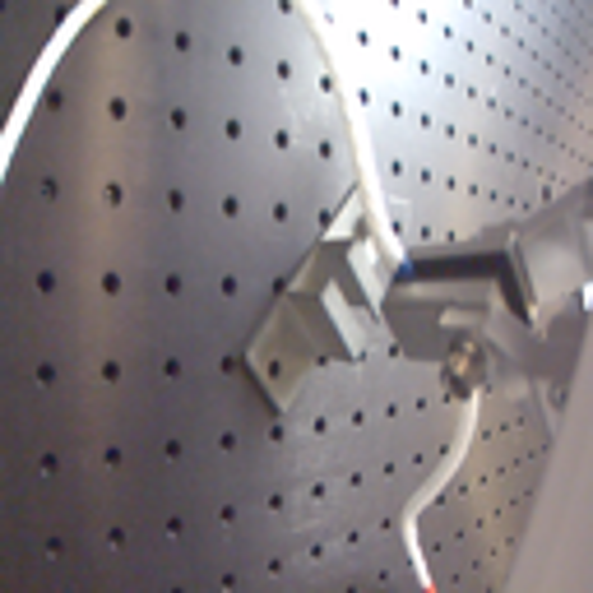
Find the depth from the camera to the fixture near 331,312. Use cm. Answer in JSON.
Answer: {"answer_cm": 19.1}
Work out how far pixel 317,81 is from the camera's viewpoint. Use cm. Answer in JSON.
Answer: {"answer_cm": 21.9}
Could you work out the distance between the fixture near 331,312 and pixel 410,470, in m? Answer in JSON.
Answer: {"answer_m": 0.114}
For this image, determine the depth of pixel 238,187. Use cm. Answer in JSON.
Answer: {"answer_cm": 19.7}
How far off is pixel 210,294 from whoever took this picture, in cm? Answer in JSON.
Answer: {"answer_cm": 19.1}
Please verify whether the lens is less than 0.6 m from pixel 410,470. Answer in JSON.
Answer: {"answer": true}
